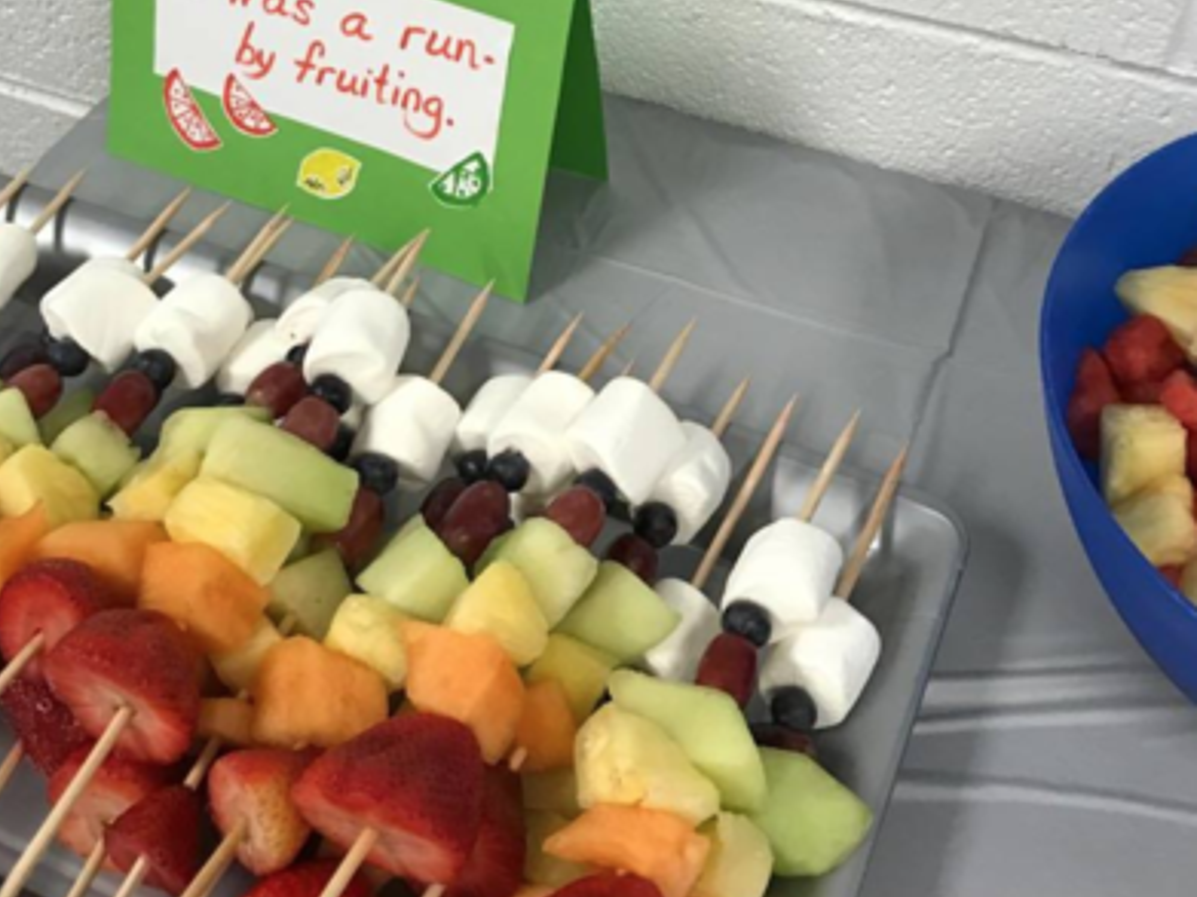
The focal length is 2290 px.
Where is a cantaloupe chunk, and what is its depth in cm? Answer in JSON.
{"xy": [635, 846], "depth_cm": 48.2}
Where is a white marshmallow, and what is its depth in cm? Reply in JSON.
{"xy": [825, 662], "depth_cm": 53.4}
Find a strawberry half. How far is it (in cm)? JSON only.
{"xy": [399, 794], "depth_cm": 47.6}
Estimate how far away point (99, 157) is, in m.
0.716
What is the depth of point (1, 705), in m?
0.545
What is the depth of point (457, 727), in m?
0.498
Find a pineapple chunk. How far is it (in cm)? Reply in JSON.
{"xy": [1140, 448], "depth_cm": 52.7}
